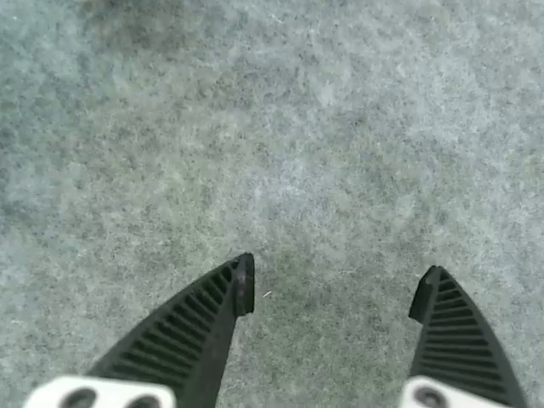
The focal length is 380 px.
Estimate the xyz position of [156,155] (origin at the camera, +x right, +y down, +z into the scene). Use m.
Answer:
(-0.045, -0.019, 0.156)

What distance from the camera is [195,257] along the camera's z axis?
156 millimetres

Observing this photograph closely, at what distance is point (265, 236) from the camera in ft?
0.536

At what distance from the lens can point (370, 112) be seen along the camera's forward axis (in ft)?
0.586

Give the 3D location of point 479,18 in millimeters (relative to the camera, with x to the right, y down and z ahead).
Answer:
(110, -95, 199)

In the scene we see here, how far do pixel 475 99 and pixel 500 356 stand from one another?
14.8cm

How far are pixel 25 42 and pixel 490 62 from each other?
214mm

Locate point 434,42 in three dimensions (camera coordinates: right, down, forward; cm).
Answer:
(8.3, -7.9, 19.1)

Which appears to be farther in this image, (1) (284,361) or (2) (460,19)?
(2) (460,19)

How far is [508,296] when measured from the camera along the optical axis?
7.37 inches

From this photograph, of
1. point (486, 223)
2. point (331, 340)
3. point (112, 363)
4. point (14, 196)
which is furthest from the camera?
point (486, 223)

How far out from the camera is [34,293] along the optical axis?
0.466ft

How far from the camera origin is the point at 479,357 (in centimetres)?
8.3

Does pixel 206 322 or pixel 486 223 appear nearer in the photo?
pixel 206 322

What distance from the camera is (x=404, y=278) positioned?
0.175 metres

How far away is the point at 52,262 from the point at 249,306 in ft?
0.254

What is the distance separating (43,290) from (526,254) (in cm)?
21.7

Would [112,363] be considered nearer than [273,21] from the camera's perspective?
Yes

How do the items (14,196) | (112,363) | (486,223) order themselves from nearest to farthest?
1. (112,363)
2. (14,196)
3. (486,223)

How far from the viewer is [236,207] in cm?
16.1

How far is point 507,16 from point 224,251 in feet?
0.630

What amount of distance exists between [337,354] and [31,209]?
0.135 m

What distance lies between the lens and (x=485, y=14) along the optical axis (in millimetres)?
200
